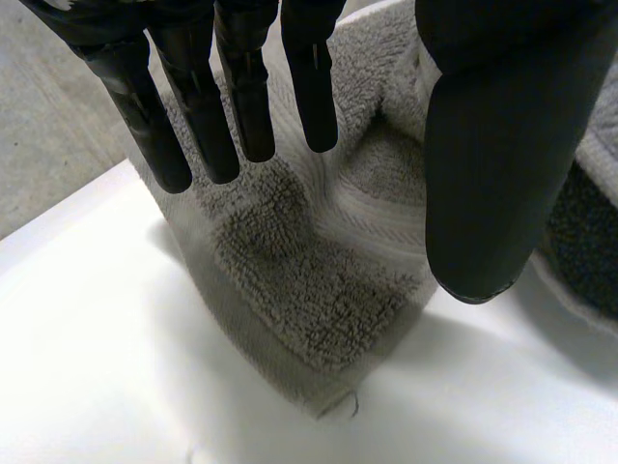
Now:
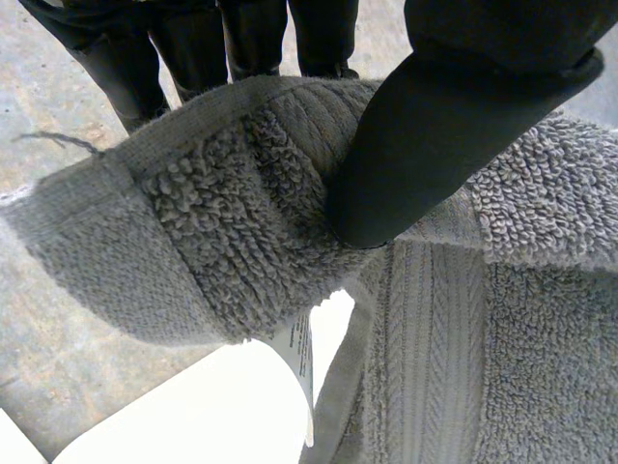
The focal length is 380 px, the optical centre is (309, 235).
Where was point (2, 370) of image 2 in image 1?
out of view
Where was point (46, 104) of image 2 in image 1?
out of view
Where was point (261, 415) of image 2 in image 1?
out of view
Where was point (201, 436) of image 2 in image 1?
out of view
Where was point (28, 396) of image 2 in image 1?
out of view
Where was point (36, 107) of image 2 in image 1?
out of view
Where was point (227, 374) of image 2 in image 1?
out of view
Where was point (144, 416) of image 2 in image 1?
out of view
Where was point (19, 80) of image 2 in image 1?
out of view
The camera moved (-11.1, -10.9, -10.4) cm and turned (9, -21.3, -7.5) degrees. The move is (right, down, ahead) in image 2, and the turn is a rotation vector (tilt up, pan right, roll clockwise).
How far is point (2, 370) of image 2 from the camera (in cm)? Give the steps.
In image 1: out of view, so can't triangulate
Estimated depth ≈ 57.3 cm
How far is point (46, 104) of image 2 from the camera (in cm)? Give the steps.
In image 1: out of view, so can't triangulate
Estimated depth ≈ 56.5 cm
